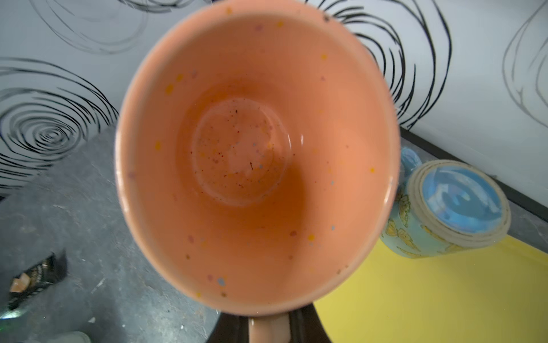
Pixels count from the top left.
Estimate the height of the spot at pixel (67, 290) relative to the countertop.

about 0 mm

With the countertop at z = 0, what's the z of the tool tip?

about 215 mm

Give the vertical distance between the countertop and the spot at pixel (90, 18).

about 160 mm

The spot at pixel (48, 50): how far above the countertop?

about 148 mm

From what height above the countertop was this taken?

about 321 mm

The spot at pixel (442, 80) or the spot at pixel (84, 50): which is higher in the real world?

the spot at pixel (84, 50)

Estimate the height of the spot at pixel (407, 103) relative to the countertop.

about 30 mm

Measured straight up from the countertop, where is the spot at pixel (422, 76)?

about 82 mm

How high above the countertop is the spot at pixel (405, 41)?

about 117 mm

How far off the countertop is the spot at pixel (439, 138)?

about 0 mm

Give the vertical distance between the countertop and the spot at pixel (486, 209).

about 123 mm

